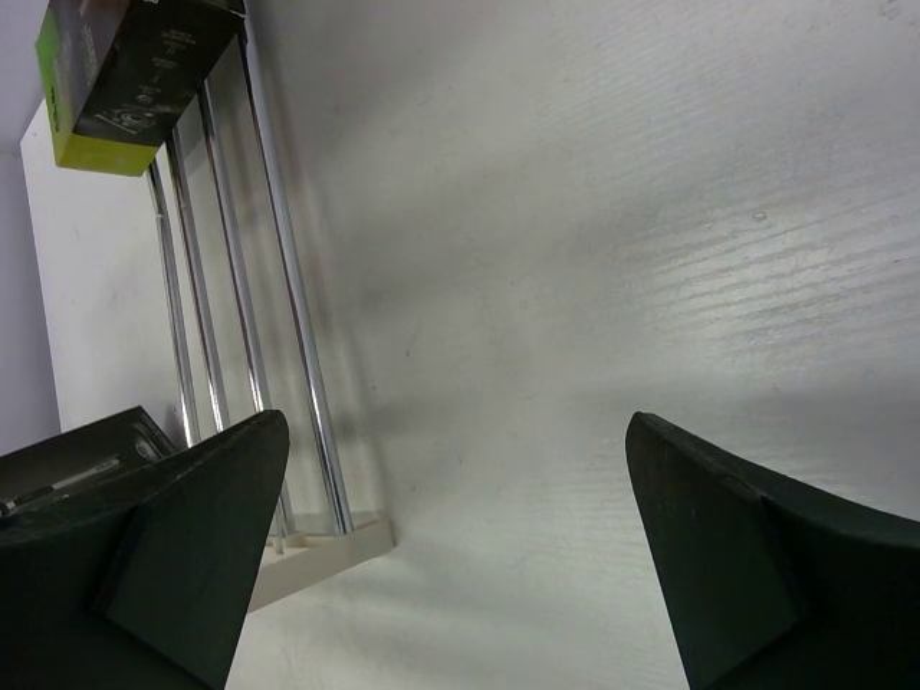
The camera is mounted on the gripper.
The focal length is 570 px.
(1) To approach the shelf bar at <321, 417> from its side facing toward the gripper, should you come in from the left or right, in the camera's view?
[1] right
[2] left
Solution: 1
(2) If the robot turns its camera a little to the left, does the shelf bar at <321, 417> move toward the middle of the view?
[1] no
[2] yes
Solution: 2
